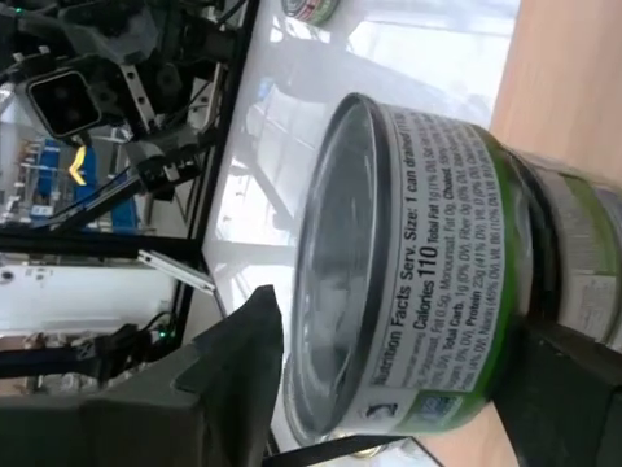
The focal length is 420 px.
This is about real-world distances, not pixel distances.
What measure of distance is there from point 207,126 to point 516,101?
0.611 metres

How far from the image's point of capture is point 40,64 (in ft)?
1.114

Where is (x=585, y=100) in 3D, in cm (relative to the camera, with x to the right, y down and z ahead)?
(10.5, -5.1, 15.2)

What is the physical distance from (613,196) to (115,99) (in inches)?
14.22

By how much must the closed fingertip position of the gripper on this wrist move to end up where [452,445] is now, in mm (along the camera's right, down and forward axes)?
(50, 83, 88)

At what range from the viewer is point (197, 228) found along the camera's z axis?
2.581 ft

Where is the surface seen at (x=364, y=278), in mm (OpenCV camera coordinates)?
(11, 9, 84)

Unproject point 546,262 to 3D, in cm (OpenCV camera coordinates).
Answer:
(6.0, 0.7, 10.3)

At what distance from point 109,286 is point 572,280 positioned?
14.897 ft

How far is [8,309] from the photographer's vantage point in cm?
380.0

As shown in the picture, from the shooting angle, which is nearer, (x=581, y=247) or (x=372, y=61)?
(x=581, y=247)

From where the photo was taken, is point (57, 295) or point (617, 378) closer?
point (617, 378)

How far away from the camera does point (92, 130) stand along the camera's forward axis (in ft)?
1.203

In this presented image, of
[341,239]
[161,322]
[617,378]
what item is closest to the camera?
[617,378]

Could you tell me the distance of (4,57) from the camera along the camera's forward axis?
352mm

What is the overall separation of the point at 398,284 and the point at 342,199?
0.103 feet

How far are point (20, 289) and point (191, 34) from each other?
4.097 meters

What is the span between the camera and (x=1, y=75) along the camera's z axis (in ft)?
1.136

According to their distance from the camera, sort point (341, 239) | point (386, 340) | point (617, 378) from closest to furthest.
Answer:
point (617, 378), point (386, 340), point (341, 239)

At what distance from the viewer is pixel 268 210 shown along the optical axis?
54.0cm

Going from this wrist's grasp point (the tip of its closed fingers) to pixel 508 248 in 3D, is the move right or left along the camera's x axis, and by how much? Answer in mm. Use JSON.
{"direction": "right", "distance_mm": 23}

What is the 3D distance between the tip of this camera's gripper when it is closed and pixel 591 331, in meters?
0.060

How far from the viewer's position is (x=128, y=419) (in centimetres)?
4.6

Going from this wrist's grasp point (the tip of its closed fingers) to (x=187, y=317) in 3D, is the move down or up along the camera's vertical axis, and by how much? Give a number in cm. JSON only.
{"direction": "down", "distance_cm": 14.9}

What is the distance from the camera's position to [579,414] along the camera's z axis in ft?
0.211

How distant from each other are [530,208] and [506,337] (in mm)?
38

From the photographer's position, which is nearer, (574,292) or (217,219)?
(574,292)
